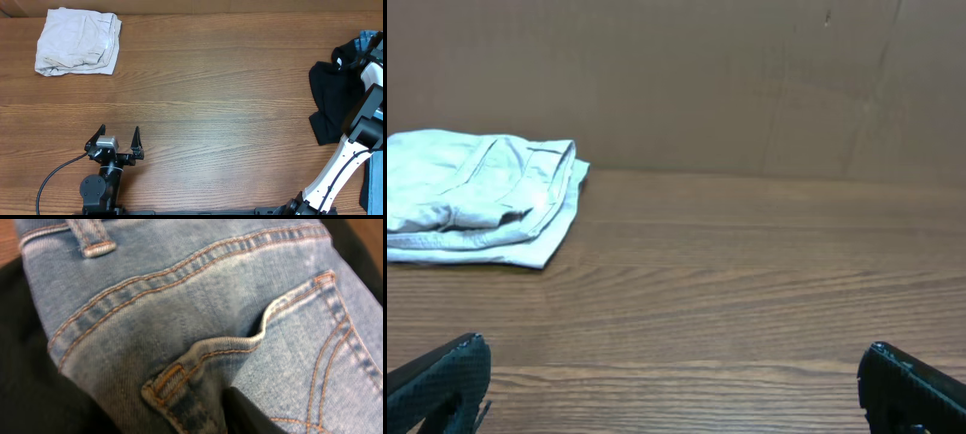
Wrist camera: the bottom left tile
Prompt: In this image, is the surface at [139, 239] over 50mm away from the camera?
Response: Yes.

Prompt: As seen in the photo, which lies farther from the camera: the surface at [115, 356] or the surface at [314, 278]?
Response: surface at [314, 278]

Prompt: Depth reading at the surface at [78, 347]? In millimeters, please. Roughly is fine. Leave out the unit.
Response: 77

